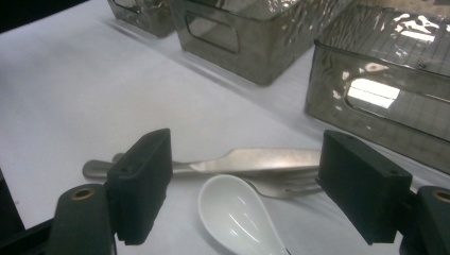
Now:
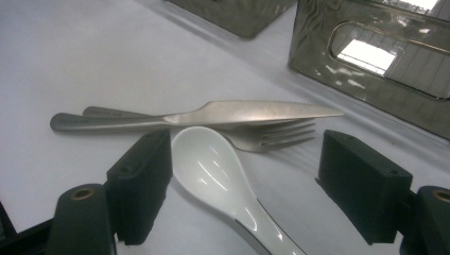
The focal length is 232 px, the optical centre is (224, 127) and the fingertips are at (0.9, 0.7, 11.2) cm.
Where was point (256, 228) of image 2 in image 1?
out of view
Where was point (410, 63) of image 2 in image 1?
[422, 112]
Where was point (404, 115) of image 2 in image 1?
[424, 159]
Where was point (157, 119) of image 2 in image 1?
[184, 166]
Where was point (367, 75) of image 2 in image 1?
[382, 122]
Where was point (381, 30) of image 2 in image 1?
[392, 83]
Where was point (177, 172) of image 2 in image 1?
[206, 222]
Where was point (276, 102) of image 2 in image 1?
[298, 149]
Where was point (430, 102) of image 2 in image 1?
[448, 147]
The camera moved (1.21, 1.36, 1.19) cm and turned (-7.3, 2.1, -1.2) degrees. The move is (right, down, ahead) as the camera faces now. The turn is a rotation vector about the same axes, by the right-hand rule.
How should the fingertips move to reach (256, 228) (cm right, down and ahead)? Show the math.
Same point in image 1: out of view, so can't triangulate
Depth ≈ 14.0 cm
Right of the camera = (x - centre x) * depth / focal length = (256 - 224) * 14.0 / 232 = 1.9 cm
Down from the camera = (y - centre y) * depth / focal length = (228 - 127) * 14.0 / 232 = 6.1 cm
From the fingertips = (right, down, depth) - fingertips = (1.9, 6.1, 14.0) - (0.9, 0.7, 11.2) = (1.0, 5.4, 2.8) cm
Is that point where the fingertips would close? no
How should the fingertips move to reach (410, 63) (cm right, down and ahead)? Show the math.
Same point in image 1: (422, 112)
Lens distortion: small
With the camera's turn undone = (422, 112) rotated by (7.3, -2.1, 1.2) degrees = (411, 87)
Disparity in y = 87 - 63 = 24 px
Pixels from centre = 87 - 127 = -40 px
Depth = (focal length * move down - pixels from centre * move ahead) / disparity = (232 * 1.36 - (-40) * 1.19) / 24 = (315.52 - (-47.6)) / 24 = 363.12 / 24 = 15.1 cm
Right of the camera ≈ 12.2 cm
Down from the camera ≈ -4.3 cm
From the fingertips = (right, down, depth) - fingertips = (12.2, -4.3, 15.1) - (0.9, 0.7, 11.2) = (11.3, -5.0, 3.9) cm
Is that point where the fingertips would close? no
